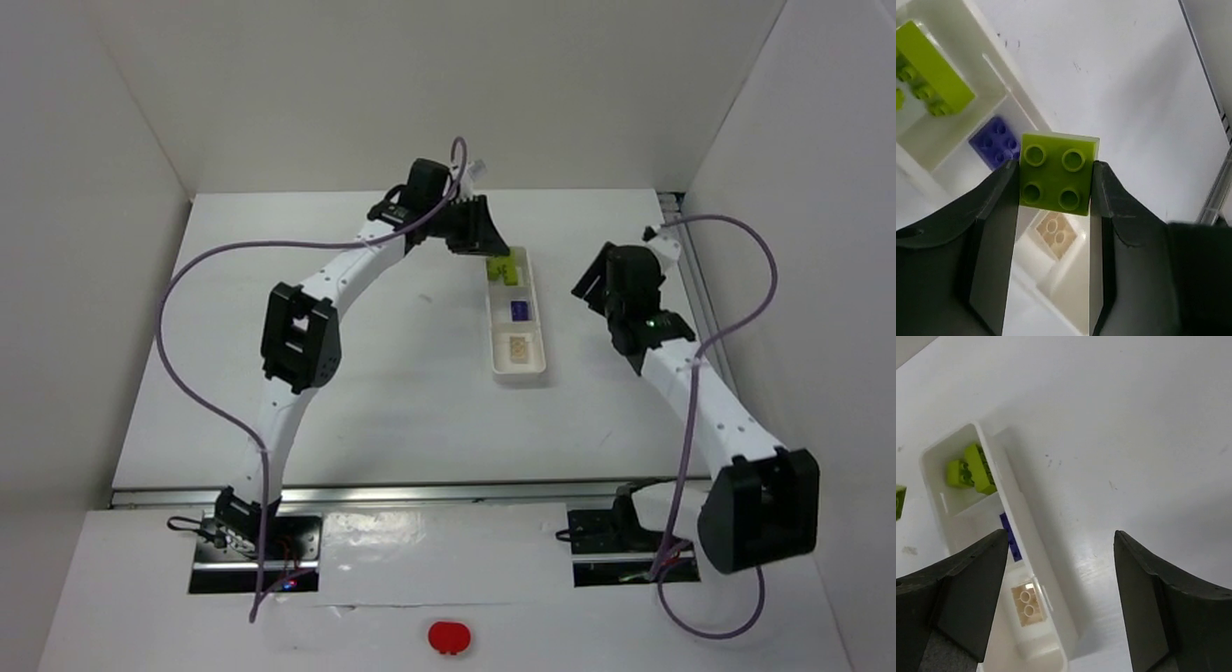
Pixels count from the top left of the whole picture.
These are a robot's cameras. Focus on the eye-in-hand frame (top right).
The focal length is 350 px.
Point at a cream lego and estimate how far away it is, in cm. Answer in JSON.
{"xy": [1056, 231], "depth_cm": 31.6}
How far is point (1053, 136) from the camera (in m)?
0.149
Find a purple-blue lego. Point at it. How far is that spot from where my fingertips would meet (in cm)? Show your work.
Where the fingertips would meet: pixel (1047, 169), depth ≈ 14.9 cm
Purple-blue lego: pixel (995, 141), depth ≈ 28.2 cm
Forward = object depth - fingertip depth = 28.2 - 14.9 = 13.3 cm
Right of the fingertips ≈ -4.7 cm
Down from the fingertips ≈ -0.8 cm
Distance = √(forward² + right² + down²) = √(13.3² + (-4.7)² + (-0.8)²) = 14.1 cm
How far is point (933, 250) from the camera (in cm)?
4.9
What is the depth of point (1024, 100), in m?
0.252
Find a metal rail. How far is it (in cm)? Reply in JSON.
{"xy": [1221, 181], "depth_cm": 60.9}
